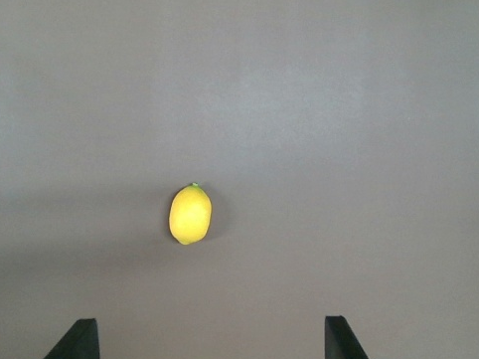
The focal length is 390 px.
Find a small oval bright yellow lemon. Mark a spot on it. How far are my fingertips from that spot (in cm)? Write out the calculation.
Where the fingertips would meet: pixel (212, 322), depth ≈ 16.4 cm
Small oval bright yellow lemon: pixel (190, 215), depth ≈ 55.0 cm
Ahead = object depth - fingertip depth = 55.0 - 16.4 = 38.6 cm
Right of the fingertips ≈ -5.7 cm
Down from the fingertips ≈ -1.3 cm
Straight-line distance = √(ahead² + right² + down²) = √(38.6² + (-5.7)² + (-1.3)²) = 39.0 cm
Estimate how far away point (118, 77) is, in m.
0.581
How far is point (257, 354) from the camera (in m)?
0.643
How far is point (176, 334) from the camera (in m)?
0.629
